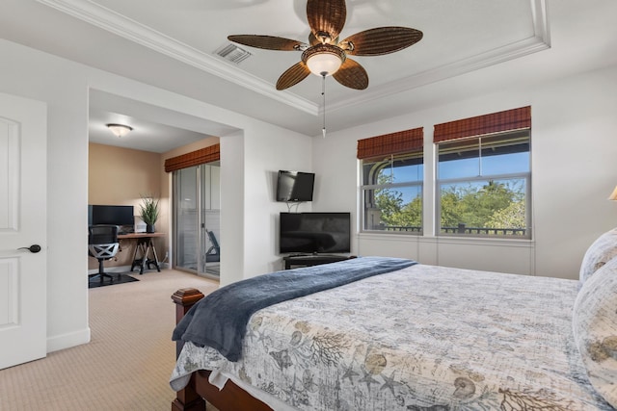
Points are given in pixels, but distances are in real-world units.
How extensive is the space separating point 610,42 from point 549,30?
60cm

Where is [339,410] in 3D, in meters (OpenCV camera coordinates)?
(0.11, 0.69, 1.06)

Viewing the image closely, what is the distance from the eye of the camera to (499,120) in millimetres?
3426

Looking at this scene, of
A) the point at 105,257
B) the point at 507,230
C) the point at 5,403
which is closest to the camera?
the point at 5,403

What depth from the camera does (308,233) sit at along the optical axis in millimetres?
4691

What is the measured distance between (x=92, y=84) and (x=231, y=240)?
2.43 m

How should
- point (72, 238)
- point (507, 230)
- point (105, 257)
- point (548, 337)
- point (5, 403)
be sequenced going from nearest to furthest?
1. point (548, 337)
2. point (5, 403)
3. point (72, 238)
4. point (507, 230)
5. point (105, 257)

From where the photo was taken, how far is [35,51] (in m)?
2.58

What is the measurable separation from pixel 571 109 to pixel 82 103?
456 centimetres

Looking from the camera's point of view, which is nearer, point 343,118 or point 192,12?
point 192,12

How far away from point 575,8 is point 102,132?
620cm

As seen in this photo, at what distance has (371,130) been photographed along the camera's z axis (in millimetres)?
4562

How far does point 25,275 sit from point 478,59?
4.20 metres

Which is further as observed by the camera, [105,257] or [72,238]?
[105,257]

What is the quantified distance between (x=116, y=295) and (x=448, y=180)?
15.6ft

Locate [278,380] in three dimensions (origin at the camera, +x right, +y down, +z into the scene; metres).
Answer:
(-0.12, 0.68, 1.23)

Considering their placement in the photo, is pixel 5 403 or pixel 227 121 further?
pixel 227 121

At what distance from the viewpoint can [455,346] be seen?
3.48ft

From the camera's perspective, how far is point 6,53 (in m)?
2.46

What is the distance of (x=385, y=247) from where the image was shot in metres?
4.36

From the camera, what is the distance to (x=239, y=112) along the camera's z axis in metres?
4.11

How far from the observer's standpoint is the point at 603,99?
9.55 feet

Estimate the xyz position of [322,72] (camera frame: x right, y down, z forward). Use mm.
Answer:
(97, -922, 2188)
